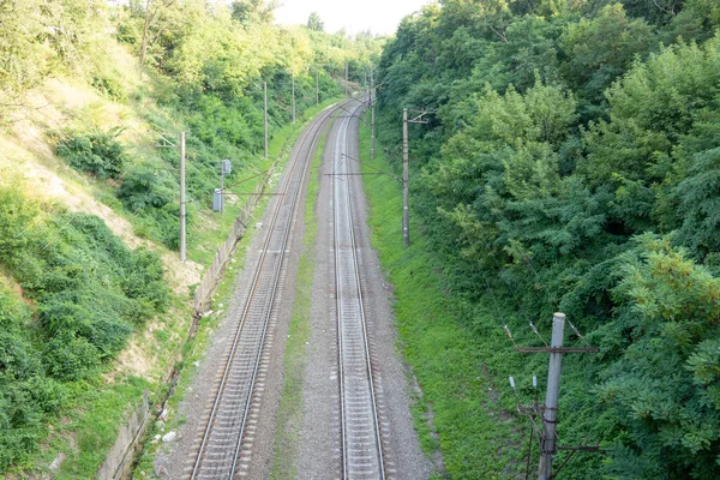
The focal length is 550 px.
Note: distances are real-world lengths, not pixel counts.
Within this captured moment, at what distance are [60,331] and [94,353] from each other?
1.20 meters

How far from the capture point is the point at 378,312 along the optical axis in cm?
2497

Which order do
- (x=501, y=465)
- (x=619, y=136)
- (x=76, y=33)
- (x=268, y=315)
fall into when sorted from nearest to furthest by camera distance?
(x=501, y=465) < (x=619, y=136) < (x=268, y=315) < (x=76, y=33)

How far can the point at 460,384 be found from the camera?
1880 centimetres

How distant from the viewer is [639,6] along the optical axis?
31.5 metres

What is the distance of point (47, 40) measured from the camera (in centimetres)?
2930

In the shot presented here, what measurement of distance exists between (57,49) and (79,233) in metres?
14.5

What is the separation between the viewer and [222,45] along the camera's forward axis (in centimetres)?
5572

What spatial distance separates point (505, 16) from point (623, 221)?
31.8 meters

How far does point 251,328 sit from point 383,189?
891 inches

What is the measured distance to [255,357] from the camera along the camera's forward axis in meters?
21.0

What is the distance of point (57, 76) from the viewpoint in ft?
96.4

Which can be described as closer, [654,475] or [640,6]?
[654,475]

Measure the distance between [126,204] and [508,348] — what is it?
19.8 metres

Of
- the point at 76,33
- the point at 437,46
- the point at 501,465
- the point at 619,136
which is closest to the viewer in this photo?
the point at 501,465

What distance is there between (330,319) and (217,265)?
26.8 feet

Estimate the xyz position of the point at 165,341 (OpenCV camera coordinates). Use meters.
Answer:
(-7.58, 3.94, 21.36)

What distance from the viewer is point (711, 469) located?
8812 mm

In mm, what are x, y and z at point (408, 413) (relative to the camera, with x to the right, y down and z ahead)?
(1590, 5674, 17969)

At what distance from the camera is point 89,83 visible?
33.8 metres

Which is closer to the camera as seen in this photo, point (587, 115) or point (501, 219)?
point (501, 219)

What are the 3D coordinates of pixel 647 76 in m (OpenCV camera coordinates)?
(10.93, -6.23, 20.89)

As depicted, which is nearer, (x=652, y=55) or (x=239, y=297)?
(x=652, y=55)
